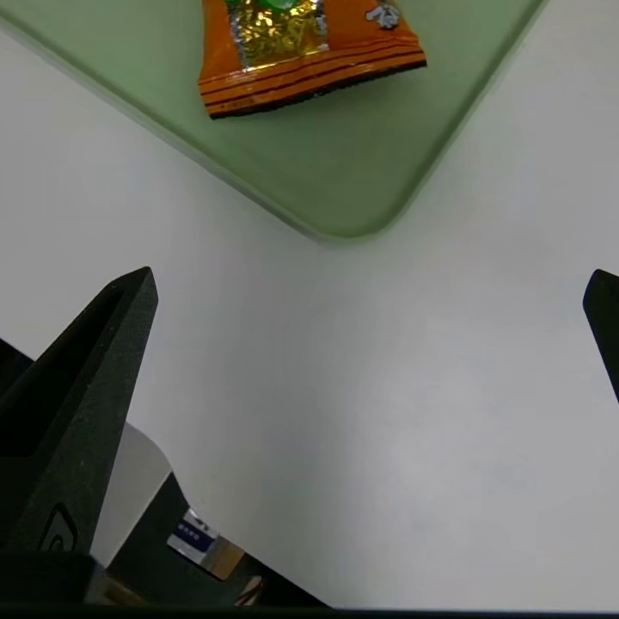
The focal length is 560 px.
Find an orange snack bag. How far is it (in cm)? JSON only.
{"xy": [291, 48], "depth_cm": 26.0}
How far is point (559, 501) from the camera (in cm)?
30.2
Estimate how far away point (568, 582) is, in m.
0.305
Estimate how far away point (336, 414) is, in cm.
30.2
